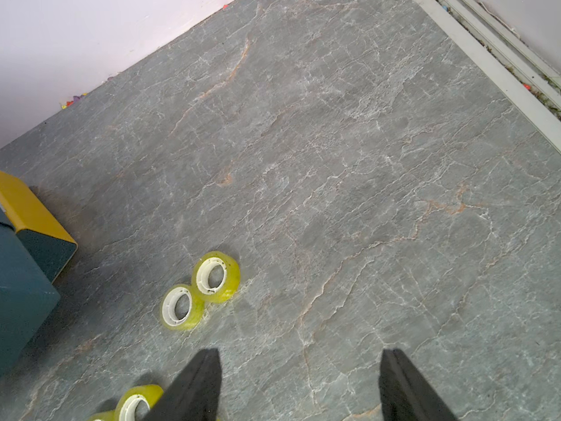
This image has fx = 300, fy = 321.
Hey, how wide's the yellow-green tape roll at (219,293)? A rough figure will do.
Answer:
~5 cm
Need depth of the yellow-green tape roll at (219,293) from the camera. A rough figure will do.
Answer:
~30 cm
